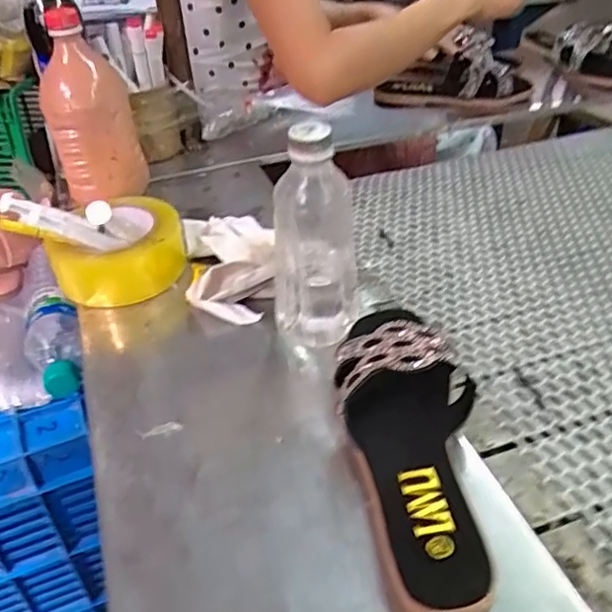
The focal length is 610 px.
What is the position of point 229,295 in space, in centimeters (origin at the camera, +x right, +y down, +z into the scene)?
(-6.7, -0.9, 53.9)

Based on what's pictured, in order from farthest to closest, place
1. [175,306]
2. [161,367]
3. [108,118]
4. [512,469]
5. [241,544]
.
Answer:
1. [108,118]
2. [175,306]
3. [161,367]
4. [512,469]
5. [241,544]

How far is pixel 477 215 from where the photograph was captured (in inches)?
28.57

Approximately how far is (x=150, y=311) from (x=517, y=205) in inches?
17.85

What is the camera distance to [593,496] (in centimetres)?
41.7

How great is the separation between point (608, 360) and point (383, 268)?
0.235 m

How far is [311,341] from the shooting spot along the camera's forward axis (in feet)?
1.641

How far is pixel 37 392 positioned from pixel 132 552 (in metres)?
0.293

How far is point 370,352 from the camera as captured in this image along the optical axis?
42.1cm

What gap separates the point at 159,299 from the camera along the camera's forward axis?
0.570 meters

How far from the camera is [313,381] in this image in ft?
1.561

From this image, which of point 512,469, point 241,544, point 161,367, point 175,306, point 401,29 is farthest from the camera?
point 401,29

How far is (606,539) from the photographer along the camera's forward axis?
39.2 cm

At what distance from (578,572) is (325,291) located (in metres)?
0.265

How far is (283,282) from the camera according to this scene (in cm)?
50.2

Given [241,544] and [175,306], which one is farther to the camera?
[175,306]

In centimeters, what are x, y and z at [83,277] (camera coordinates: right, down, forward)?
(-19.9, -2.5, 55.0)

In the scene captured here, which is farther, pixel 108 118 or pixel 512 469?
pixel 108 118

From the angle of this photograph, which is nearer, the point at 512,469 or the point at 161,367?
the point at 512,469

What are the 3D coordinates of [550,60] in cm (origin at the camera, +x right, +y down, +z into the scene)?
(40.6, -40.8, 102.2)

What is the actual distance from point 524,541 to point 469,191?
50.8 centimetres

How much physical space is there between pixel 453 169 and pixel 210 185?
33.0 cm

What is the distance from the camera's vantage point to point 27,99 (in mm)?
1305
